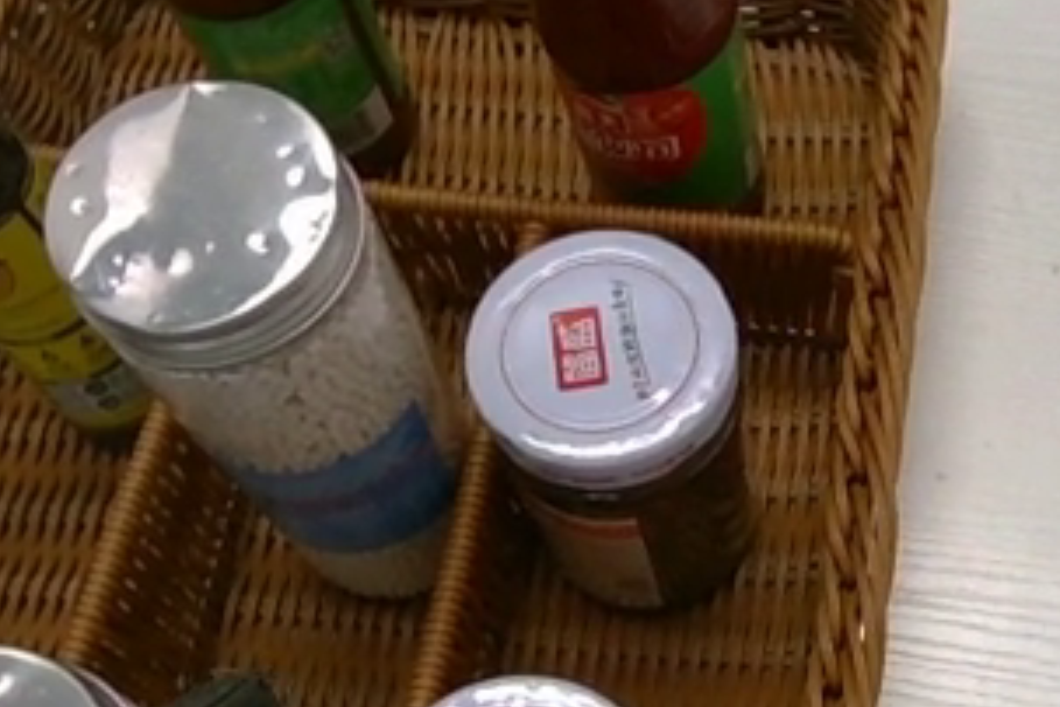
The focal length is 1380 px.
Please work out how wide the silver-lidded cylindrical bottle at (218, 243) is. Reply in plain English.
Maybe 5.7 centimeters.
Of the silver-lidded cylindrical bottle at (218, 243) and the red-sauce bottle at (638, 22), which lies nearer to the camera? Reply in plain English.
The closer one is the silver-lidded cylindrical bottle.
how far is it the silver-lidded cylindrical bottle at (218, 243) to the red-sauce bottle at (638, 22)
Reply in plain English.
Around 12.3 centimeters.
